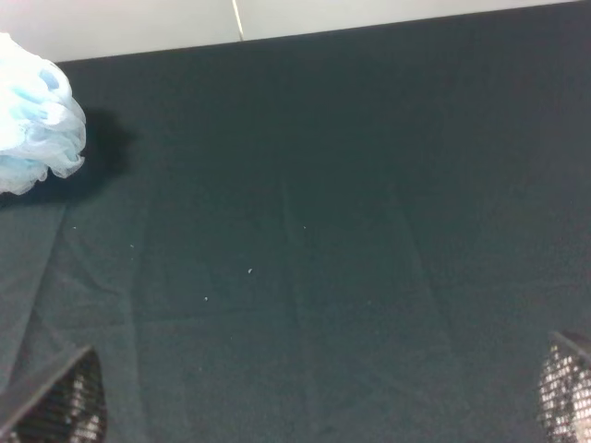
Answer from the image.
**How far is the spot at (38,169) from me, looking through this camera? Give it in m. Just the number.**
0.511

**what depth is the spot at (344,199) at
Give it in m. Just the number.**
0.485

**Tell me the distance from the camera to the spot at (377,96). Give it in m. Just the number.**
0.569

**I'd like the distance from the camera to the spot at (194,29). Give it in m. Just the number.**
0.651

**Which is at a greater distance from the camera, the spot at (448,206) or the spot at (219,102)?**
spot at (219,102)

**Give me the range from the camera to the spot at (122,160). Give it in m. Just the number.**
0.546

